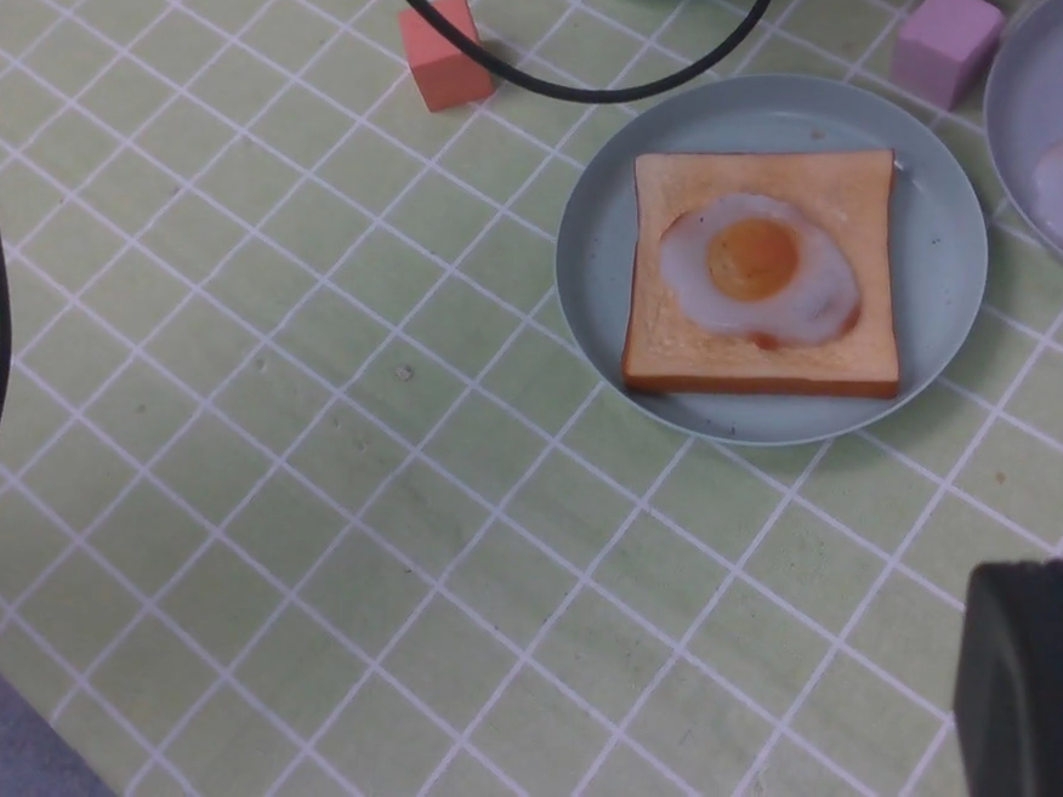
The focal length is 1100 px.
A card covers exactly one half of the image, left or right. Which half must it be if the teal plate at pixel <757, 113> is showing?
=> left
If the camera rolled a half turn around its lens axis, which side of the image would the teal plate at pixel <757, 113> be on, right or left?
=> left
